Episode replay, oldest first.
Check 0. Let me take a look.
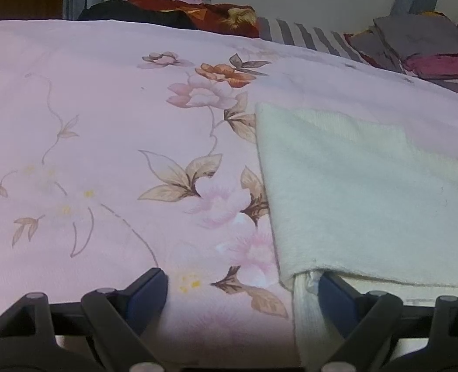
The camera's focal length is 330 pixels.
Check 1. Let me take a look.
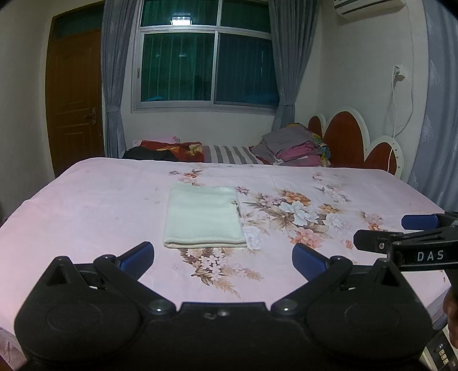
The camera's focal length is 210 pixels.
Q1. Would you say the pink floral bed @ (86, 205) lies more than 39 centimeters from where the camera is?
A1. Yes.

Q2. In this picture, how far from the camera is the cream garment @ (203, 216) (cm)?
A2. 53.3 centimeters.

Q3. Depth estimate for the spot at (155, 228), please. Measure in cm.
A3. 47.7 centimeters.

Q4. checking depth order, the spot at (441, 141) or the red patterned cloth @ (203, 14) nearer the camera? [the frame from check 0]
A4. The spot at (441, 141).

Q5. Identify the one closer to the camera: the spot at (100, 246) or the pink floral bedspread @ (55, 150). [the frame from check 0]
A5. The spot at (100, 246).

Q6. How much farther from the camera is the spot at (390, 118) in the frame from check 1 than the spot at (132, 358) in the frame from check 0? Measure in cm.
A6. 110.3 centimeters.

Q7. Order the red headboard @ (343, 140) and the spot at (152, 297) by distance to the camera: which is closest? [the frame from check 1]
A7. The spot at (152, 297).

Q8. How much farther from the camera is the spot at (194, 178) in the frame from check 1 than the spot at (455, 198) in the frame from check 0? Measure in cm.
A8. 55.6 centimeters.

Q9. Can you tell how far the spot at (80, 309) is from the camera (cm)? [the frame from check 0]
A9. 9.0 centimeters.

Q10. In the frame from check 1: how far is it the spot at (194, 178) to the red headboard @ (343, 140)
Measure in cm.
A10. 157.0 centimeters.

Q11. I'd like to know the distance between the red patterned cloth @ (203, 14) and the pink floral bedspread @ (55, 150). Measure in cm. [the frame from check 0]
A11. 114.9 centimeters.

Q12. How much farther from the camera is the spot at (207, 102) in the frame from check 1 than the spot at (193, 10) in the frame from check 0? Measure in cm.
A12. 97.4 centimeters.

